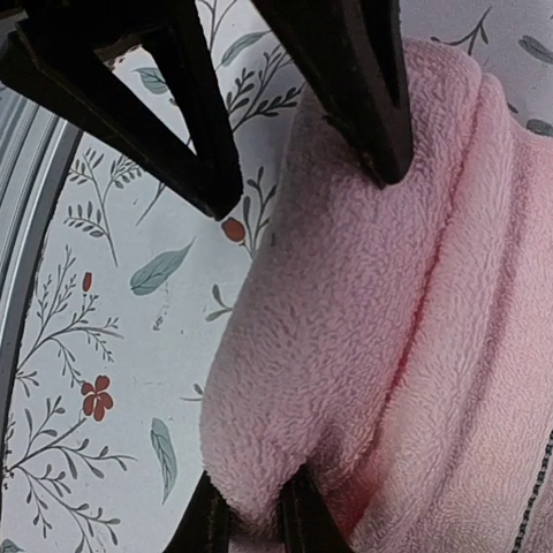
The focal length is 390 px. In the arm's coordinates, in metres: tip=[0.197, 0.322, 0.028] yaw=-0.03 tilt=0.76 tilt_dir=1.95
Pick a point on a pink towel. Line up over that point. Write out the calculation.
Pink towel: pixel (407, 351)
Going straight down, the gripper lands at: (257, 475)
Offset right in the picture ≈ 0.039 m
Offset up in the picture ≈ 0.031 m
Picture right, in the arm's axes = (cos(yaw), sin(yaw)) = (cos(-0.03), sin(-0.03)) = (1.000, -0.030)
Picture up, in the arm's axes = (-sin(yaw), cos(yaw)) = (0.030, 1.000)
Move = offset right × picture right + offset up × picture up = 0.039 × (1.000, -0.030) + 0.031 × (0.030, 1.000) = (0.040, 0.030) m
Goal = tip + move = (0.197, 0.322) + (0.040, 0.030) = (0.237, 0.352) m
Distance to move = √(0.040² + 0.030²) = 0.050 m
Lined up to begin with (within 0.02 m)? 0.050 ≥ 0.02, so no
